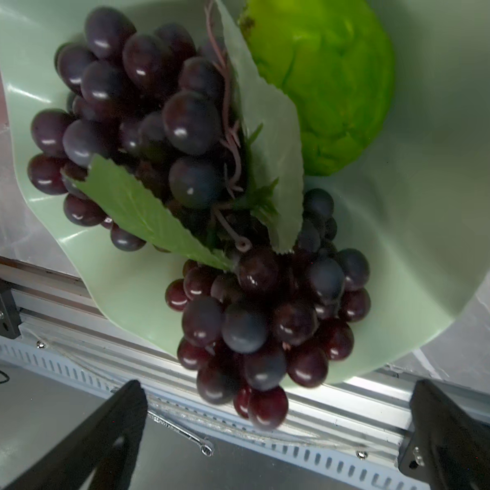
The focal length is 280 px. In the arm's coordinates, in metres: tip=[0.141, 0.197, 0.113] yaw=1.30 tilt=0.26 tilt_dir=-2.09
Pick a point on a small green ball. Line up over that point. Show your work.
Small green ball: at (327, 81)
Going straight down, the gripper lands at: (295, 359)
Offset right in the image ≈ 0.003 m
Offset up in the image ≈ 0.093 m
Image right, in the arm's axes = (cos(yaw), sin(yaw)) = (cos(1.30), sin(1.30)) = (0.267, 0.964)
Image up, in the arm's axes = (-sin(yaw), cos(yaw)) = (-0.964, 0.267)
Move = offset right * image right + offset up * image up = 0.003 * (0.267, 0.964) + 0.093 * (-0.964, 0.267) = (-0.089, 0.028) m
Target = tip + move = (0.141, 0.197) + (-0.089, 0.028) = (0.052, 0.225) m
Length of the move = sqrt((-0.089)^2 + 0.028^2) = 0.093 m
Lined up before the move (within 0.02 m)? 0.093 >= 0.02, so no
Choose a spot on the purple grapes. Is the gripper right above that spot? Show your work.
Purple grapes: at (247, 313)
Going straight down, the gripper lands at: (295, 359)
Offset right in the image ≈ -0.017 m
Offset up in the image ≈ 0.021 m
Image right, in the arm's axes = (cos(yaw), sin(yaw)) = (cos(1.30), sin(1.30)) = (0.267, 0.964)
Image up, in the arm's axes = (-sin(yaw), cos(yaw)) = (-0.964, 0.267)
Move = offset right * image right + offset up * image up = -0.017 * (0.267, 0.964) + 0.021 * (-0.964, 0.267) = (-0.025, -0.011) m
Target = tip + move = (0.141, 0.197) + (-0.025, -0.011) = (0.116, 0.186) m
Length of the move = sqrt((-0.025)^2 + (-0.011)^2) = 0.027 m
Lined up (within 0.02 m)? 0.027 >= 0.02, so no
